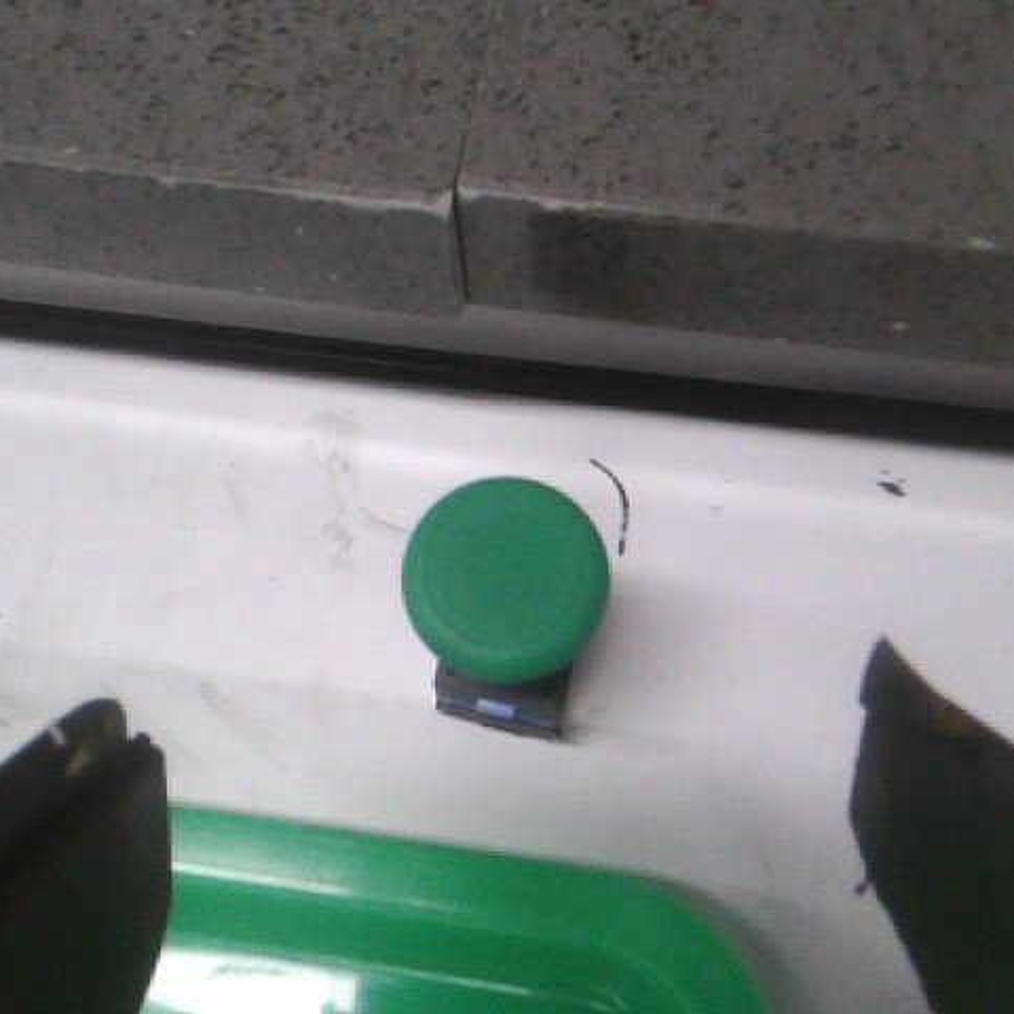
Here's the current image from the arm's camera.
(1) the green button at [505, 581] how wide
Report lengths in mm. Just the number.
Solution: 38
